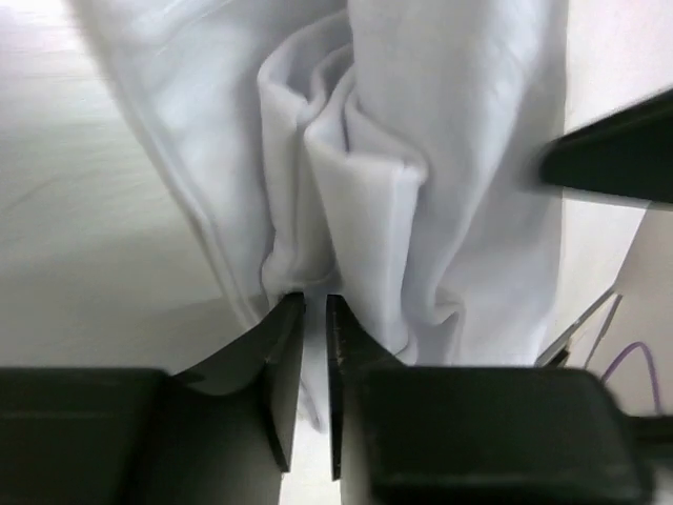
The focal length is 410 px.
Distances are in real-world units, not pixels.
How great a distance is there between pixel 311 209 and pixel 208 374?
6.3 centimetres

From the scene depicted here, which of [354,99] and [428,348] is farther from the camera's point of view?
[428,348]

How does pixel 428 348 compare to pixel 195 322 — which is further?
pixel 428 348

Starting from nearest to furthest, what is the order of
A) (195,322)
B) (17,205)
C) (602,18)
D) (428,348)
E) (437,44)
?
(17,205) < (437,44) < (195,322) < (428,348) < (602,18)

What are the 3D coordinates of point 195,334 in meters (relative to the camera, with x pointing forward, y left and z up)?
(0.128, 0.041, -0.024)

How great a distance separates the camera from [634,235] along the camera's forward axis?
60.2 centimetres

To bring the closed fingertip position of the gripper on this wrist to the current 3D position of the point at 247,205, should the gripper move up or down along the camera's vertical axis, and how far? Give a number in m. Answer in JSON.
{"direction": "up", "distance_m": 0.032}

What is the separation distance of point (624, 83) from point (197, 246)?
343 millimetres

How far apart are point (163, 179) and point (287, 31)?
5.1 cm

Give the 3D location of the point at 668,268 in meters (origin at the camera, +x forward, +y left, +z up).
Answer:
(0.617, -0.514, -0.019)

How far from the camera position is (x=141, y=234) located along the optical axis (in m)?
0.10

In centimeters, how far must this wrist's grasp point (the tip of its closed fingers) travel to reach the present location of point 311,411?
6.4

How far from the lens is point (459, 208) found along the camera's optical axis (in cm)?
12.6

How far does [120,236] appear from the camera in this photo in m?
0.10

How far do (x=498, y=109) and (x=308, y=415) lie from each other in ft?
0.48

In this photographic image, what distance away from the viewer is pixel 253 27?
102 millimetres

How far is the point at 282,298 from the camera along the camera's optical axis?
139 mm

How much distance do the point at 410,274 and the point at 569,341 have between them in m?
0.56

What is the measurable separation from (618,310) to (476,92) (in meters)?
0.76

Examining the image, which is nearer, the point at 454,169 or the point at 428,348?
the point at 454,169

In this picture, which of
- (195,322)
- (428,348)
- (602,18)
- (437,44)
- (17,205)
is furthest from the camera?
(602,18)

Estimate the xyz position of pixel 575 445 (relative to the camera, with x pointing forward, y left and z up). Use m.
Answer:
(0.030, -0.018, -0.014)

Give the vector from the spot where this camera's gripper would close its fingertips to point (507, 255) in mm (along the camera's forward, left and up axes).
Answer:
(3, -72, 17)

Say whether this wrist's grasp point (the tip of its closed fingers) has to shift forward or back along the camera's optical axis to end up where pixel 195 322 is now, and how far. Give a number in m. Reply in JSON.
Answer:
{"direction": "back", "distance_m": 0.023}

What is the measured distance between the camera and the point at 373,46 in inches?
4.27

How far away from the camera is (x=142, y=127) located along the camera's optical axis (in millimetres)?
94

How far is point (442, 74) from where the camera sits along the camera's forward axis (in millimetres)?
108
